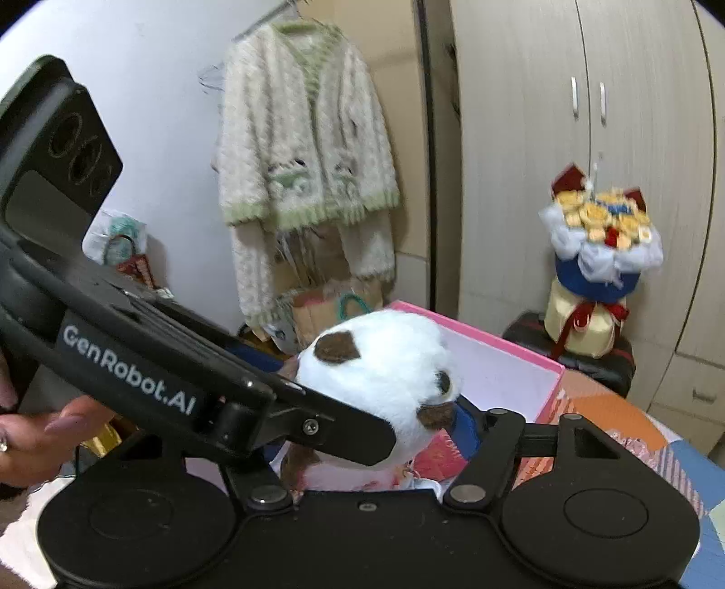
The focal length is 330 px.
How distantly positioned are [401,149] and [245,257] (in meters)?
0.619

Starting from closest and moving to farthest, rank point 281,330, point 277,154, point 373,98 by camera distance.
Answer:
point 277,154 → point 373,98 → point 281,330

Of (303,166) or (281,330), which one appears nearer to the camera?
(303,166)

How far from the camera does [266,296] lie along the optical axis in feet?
3.289

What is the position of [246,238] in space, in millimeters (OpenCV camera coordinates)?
(-343, -231, 904)

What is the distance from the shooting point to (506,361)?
30.8 cm

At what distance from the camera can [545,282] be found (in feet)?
2.742

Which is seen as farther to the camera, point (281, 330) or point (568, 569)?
point (281, 330)

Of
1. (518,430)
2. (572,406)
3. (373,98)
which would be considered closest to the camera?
(518,430)

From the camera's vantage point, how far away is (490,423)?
0.327ft

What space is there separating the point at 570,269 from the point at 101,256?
1436mm

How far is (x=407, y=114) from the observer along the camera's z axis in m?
0.951

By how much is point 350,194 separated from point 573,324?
73.6 centimetres

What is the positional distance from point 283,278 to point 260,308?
482mm

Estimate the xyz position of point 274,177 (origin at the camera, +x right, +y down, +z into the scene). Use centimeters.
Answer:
(-24.8, -38.1, 83.1)

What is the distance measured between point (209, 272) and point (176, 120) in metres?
0.710

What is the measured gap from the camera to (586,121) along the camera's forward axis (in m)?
0.577

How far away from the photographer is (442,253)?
1208 millimetres

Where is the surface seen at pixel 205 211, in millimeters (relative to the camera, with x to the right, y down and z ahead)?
(-702, -468, 1298)

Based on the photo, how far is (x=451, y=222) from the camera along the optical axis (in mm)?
1163

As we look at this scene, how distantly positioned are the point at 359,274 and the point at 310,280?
38.9 centimetres

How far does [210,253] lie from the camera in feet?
4.547
